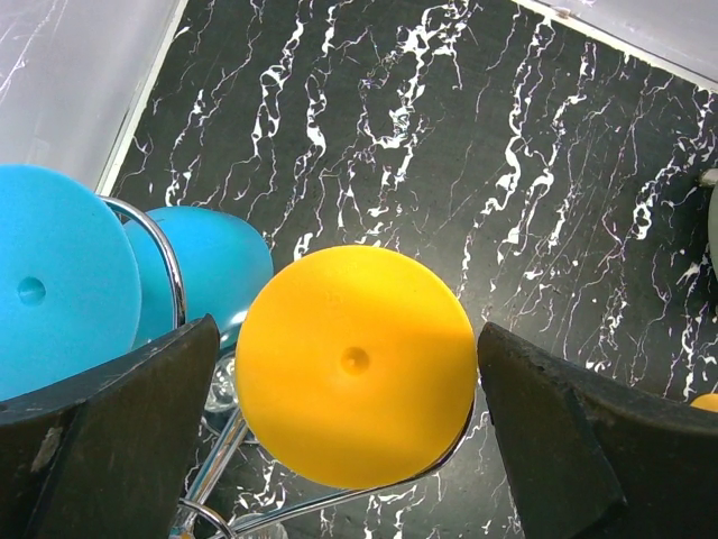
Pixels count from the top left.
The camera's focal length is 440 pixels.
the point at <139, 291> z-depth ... 12.9 centimetres
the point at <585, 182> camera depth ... 50.1 centimetres
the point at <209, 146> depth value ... 46.0 centimetres
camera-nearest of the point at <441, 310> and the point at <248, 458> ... The point at <441, 310>
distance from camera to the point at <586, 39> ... 50.4 centimetres
